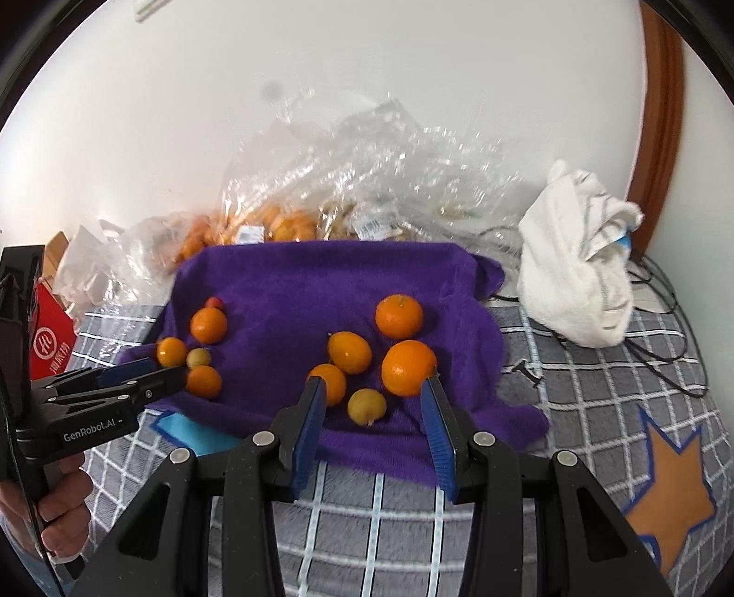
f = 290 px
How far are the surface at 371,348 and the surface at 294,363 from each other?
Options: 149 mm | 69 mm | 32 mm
69 mm
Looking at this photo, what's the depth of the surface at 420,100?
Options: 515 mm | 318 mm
318 mm
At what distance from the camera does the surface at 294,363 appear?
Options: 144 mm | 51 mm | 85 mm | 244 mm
244 mm
